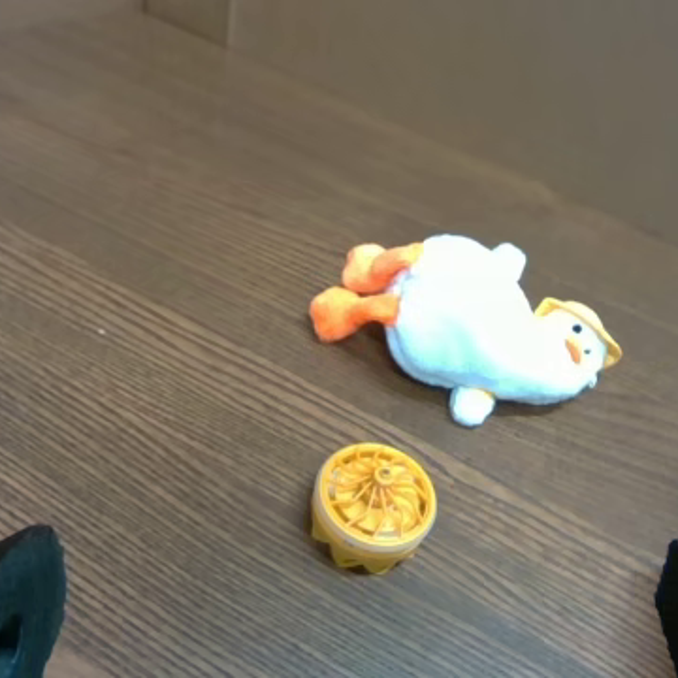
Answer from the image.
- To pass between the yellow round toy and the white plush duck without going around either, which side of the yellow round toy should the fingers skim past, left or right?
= right
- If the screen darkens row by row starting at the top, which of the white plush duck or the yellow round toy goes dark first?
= the white plush duck
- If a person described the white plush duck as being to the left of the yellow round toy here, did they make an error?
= yes
